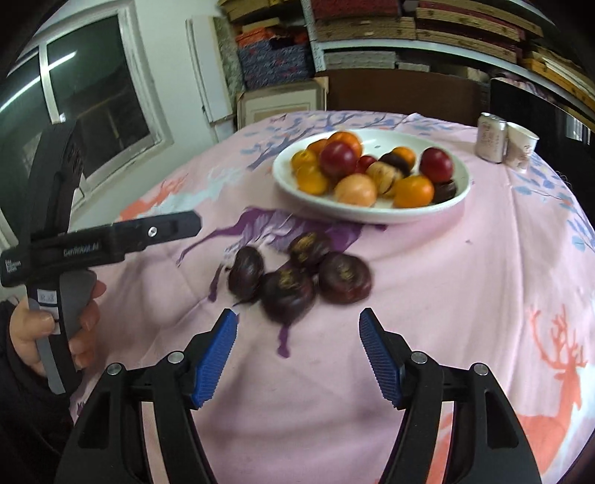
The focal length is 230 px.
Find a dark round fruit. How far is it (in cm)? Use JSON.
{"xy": [344, 276], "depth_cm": 16.0}
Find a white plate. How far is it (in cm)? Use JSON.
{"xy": [379, 142], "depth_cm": 34.1}
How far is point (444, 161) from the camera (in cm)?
18.0
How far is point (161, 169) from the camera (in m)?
1.098
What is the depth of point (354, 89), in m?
0.951
